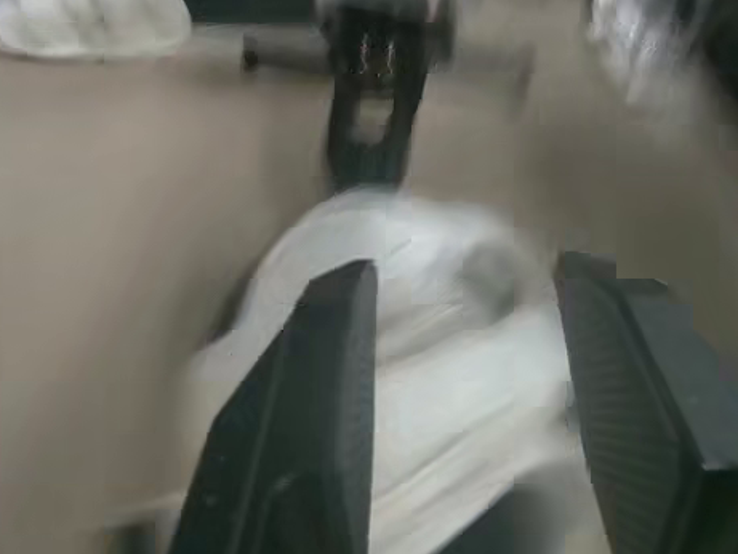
Which is more close to camera, the spot at <658, 369> or the spot at <617, 109>?

The spot at <658, 369>

Any idea how far the spot at <325, 12> is from the spot at <617, 109>?

0.216 meters

depth of the spot at <636, 300>

0.072 meters

